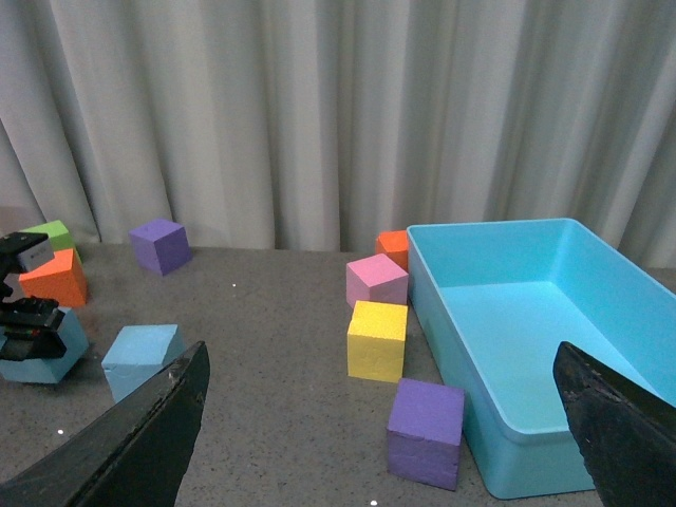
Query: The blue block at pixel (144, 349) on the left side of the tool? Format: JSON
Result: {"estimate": true}
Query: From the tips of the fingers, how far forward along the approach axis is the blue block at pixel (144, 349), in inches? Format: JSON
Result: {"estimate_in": 9.3}
